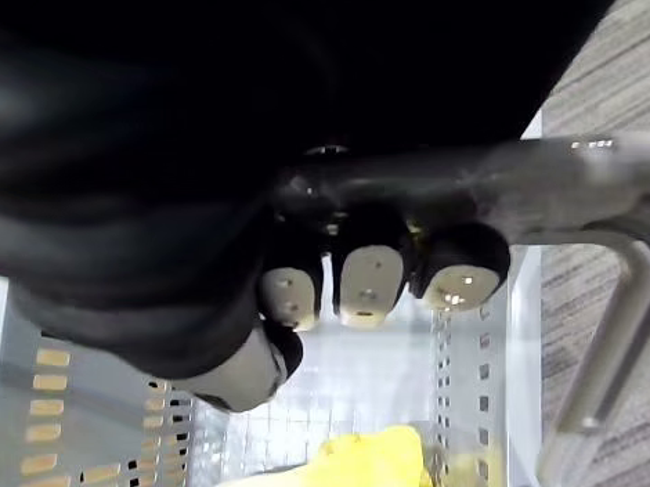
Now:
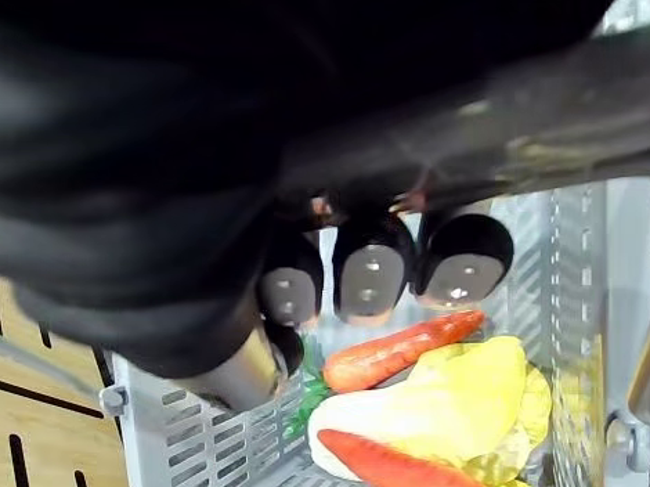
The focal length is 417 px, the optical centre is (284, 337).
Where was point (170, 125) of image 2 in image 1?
on the gripper
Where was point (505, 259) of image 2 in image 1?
on the gripper
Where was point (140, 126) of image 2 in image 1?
on the gripper
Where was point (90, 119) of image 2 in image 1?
on the gripper
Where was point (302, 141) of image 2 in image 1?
on the gripper
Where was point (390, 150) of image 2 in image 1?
on the gripper
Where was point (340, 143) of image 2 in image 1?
on the gripper
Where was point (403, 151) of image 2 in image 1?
on the gripper
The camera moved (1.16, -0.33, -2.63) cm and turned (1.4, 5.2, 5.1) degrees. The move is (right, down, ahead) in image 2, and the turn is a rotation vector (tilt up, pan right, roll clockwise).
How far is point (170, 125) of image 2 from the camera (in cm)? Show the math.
Same point in image 1: it moves with the camera, so can't triangulate
Estimated depth ≈ 4.8 cm
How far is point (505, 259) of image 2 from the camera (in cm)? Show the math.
Same point in image 1: it moves with the camera, so can't triangulate
Estimated depth ≈ 8.8 cm
